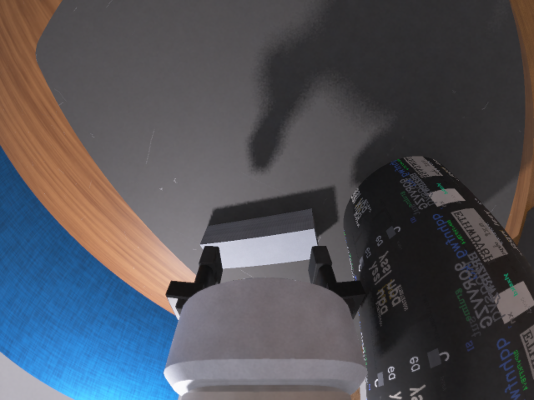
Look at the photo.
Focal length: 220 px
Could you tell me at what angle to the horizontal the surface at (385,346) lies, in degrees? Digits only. 89
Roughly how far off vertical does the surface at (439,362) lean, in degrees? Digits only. 1
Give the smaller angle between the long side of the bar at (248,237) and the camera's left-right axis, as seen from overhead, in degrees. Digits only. 16
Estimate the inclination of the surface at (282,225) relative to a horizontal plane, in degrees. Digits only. 90
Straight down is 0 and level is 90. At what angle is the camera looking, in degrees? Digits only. 36
